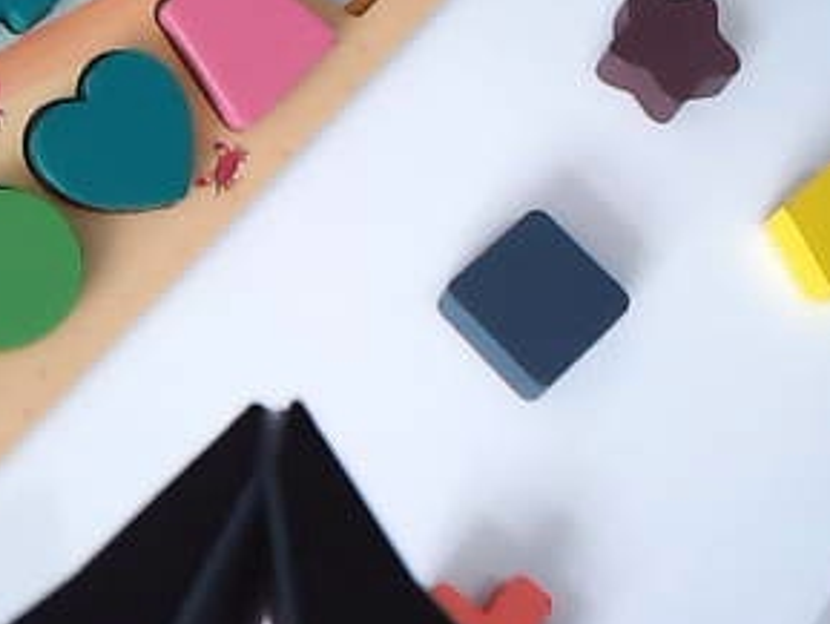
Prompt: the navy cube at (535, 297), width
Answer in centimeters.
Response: 3 centimeters

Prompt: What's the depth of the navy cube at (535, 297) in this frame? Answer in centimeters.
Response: 29 centimeters

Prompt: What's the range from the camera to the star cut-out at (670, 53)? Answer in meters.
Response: 0.32 meters

